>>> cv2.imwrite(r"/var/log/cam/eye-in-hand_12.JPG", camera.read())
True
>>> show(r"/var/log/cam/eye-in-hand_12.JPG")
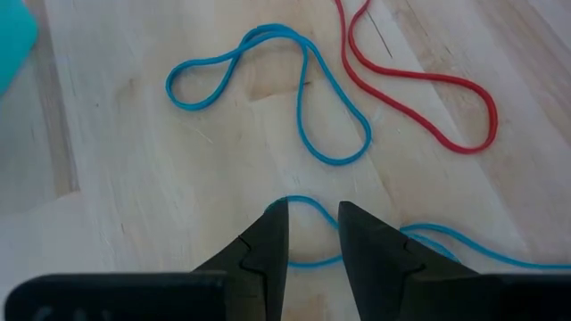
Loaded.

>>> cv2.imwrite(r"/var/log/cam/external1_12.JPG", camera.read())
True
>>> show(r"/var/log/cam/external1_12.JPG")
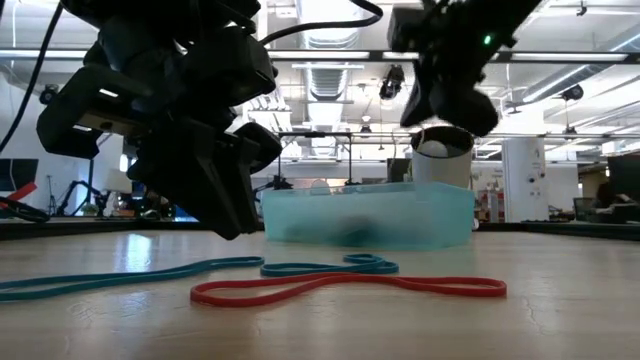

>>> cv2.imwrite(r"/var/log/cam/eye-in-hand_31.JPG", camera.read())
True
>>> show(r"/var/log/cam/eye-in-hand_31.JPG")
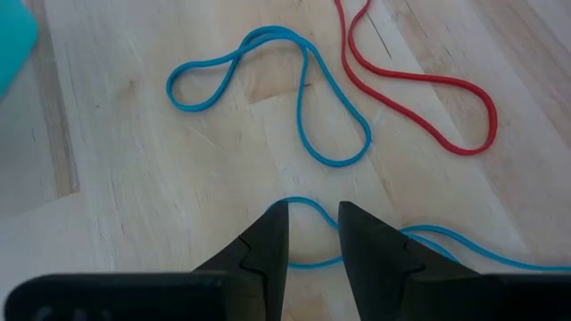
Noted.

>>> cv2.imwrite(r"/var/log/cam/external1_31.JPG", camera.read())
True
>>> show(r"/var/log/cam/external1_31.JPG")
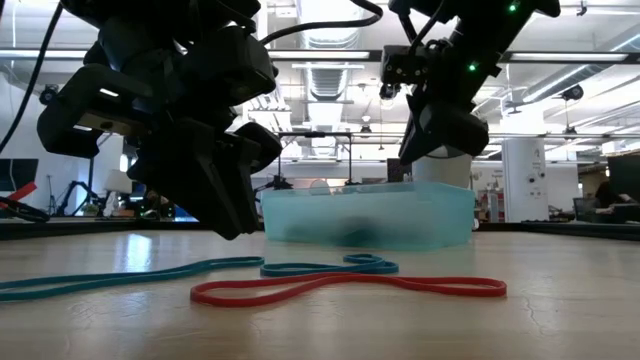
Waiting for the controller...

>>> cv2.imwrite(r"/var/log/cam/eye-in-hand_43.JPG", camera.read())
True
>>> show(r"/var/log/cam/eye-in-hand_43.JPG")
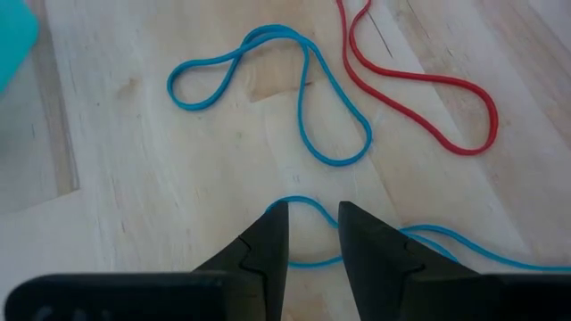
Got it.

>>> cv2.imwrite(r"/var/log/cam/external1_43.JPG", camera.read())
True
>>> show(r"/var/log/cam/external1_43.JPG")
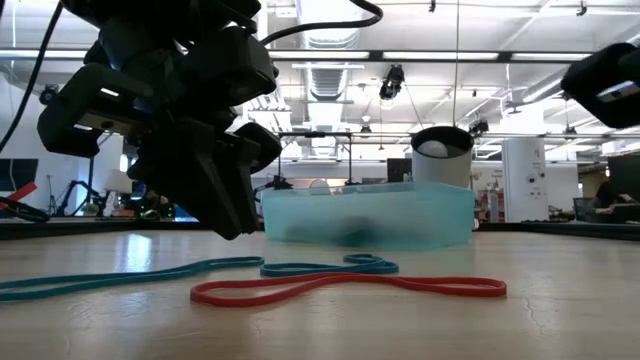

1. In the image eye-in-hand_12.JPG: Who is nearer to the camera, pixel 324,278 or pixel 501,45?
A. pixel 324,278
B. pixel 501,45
A
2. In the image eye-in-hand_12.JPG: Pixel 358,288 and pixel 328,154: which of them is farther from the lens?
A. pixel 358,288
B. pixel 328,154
B
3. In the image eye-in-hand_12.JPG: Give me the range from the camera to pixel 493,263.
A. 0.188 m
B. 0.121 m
B
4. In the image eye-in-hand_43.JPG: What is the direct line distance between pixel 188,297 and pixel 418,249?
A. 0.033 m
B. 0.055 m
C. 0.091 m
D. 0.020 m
B
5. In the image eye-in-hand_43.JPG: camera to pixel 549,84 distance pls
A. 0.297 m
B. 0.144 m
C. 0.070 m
B
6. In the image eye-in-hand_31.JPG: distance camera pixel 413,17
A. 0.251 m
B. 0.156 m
B
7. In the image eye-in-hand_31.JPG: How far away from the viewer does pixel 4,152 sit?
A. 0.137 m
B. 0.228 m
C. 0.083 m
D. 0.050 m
A
